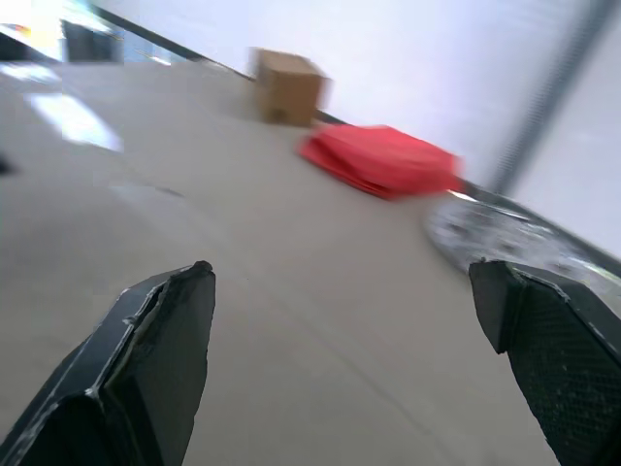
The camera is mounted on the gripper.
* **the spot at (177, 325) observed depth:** 7.3cm
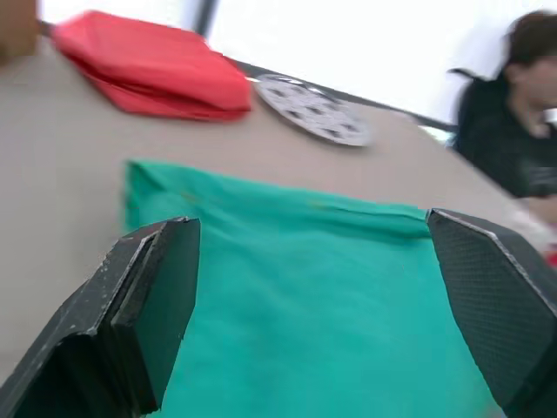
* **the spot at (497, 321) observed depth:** 6.8cm
